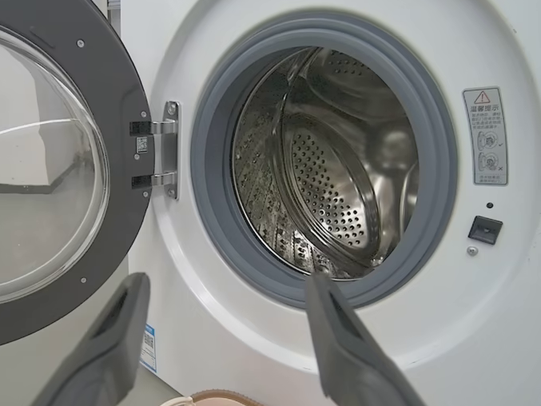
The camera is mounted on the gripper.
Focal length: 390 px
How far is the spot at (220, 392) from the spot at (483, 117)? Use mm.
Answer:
446 millimetres
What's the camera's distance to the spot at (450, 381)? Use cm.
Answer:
38.6 centimetres
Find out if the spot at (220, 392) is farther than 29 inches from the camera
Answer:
no
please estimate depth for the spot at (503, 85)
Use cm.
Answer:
33.0 centimetres
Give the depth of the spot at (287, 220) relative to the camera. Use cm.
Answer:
77.6 centimetres
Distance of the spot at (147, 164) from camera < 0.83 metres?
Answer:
yes
